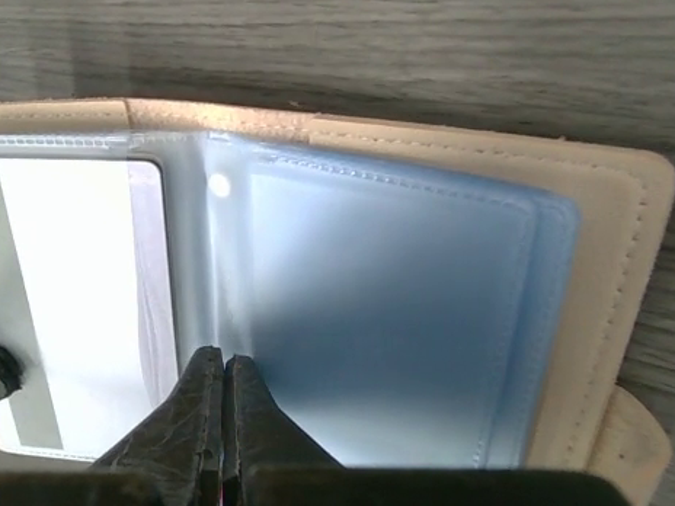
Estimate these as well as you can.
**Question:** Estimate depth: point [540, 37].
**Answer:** The camera is 10.7 cm from point [540, 37].

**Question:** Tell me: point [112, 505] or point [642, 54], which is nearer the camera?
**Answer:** Should be point [112, 505].

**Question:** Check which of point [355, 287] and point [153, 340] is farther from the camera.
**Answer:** Point [153, 340] is deeper.

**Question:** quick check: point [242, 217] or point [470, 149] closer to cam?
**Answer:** Point [470, 149], I think.

